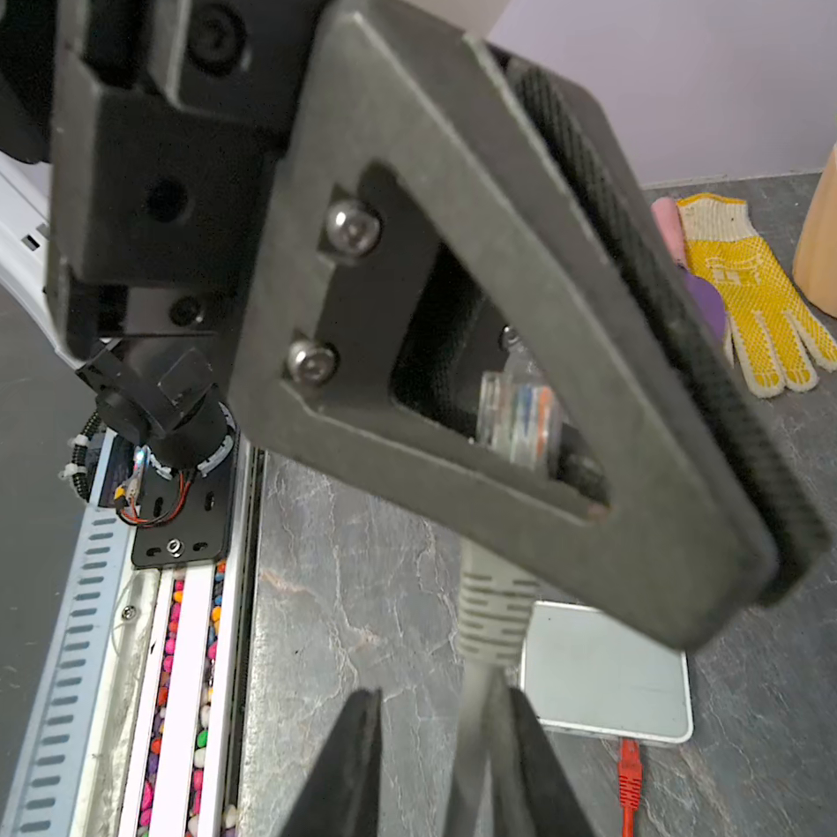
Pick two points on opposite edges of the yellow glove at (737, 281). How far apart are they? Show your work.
True size: about 22.7 cm
Endpoints: (683, 199), (808, 388)
Apparent size = sqrt((808 - 683)^2 + (388 - 199)^2) = 227 px
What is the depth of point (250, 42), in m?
0.075
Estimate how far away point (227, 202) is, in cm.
9.3
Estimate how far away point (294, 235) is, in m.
0.086
